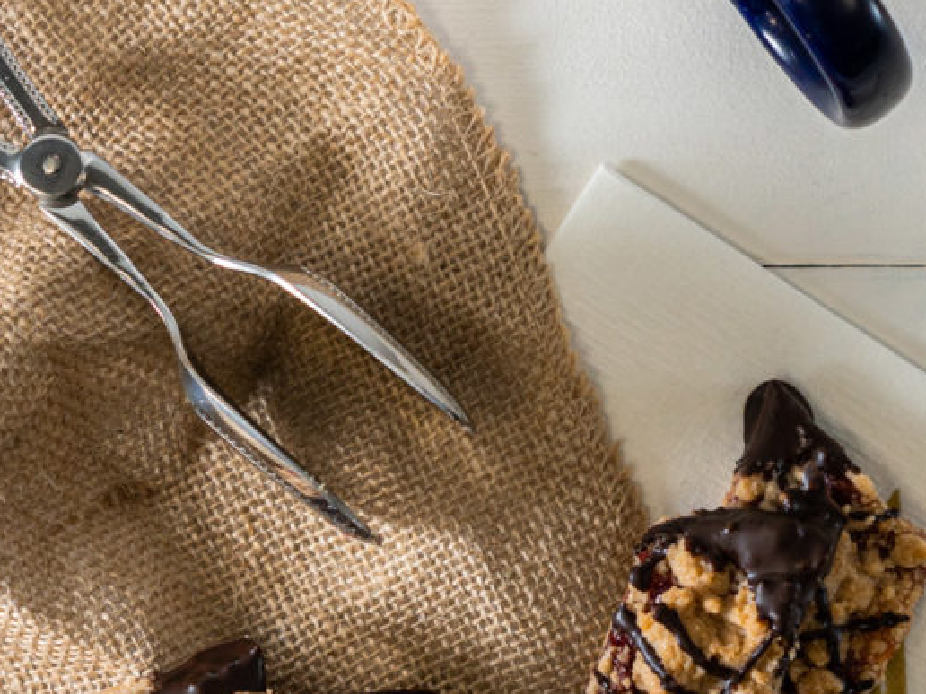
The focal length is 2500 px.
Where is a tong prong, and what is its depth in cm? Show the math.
Location: (282, 280)
Opposite edges: (83, 165), (469, 420)
Apparent size = √((469 - 83)² + (420 - 165)²) = 463 px
Actual size ≈ 8.0 cm
Distance = focal length · actual size / apparent size = 2500 · 8.0 / 463 = 43.2 cm
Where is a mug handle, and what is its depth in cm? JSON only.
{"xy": [819, 17], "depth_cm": 40.1}
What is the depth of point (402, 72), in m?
0.45
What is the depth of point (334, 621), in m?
0.46
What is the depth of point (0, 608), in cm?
45.8
